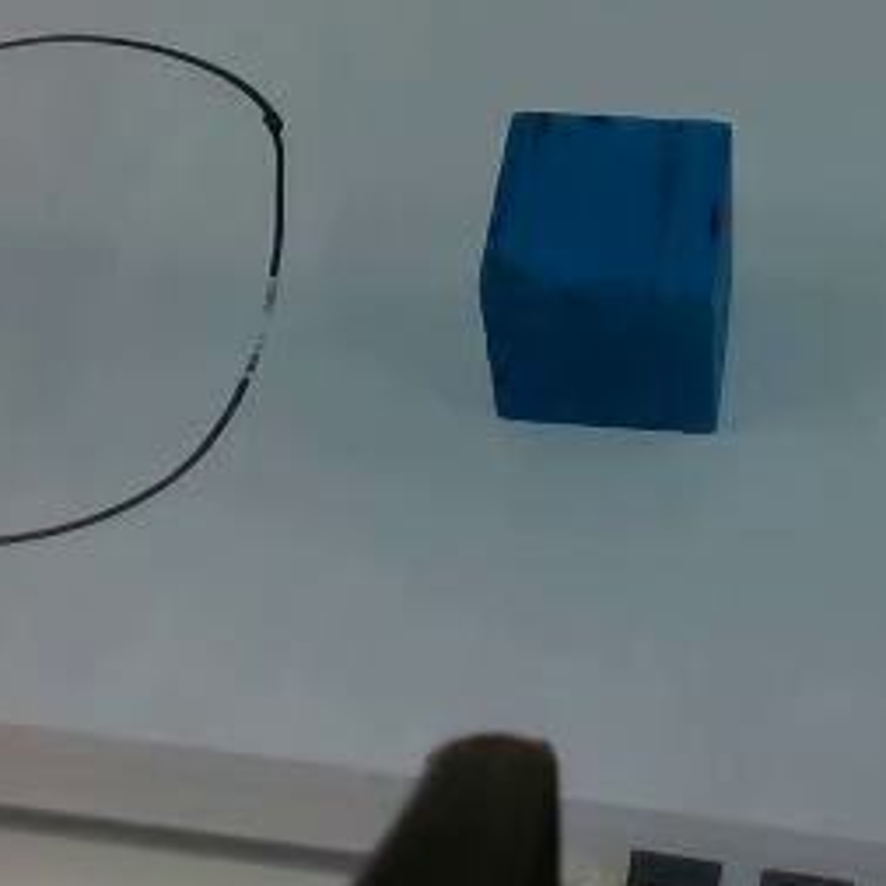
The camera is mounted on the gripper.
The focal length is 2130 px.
Input: Was the camera aimed too far left to have the blue cube @ (611, 271) centred?
Output: yes
Input: To slide the blue cube @ (611, 271) toward the centre of the photo, which side of it should you push on, right or left?
Output: right
